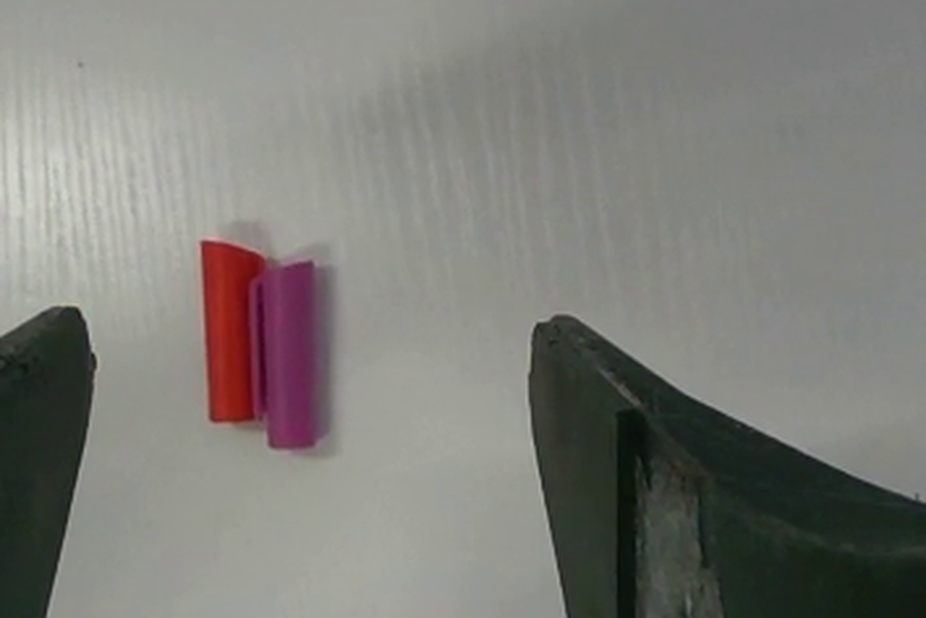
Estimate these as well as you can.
Q1. Which sideways move, left or right, lines the gripper up with the magenta cap located at [286, 294]?
A1. left

Q2. Would 0.02 m of travel straight ahead put the fingertips further forward than the magenta cap located at [286, 294]? (Y/N)
A2. N

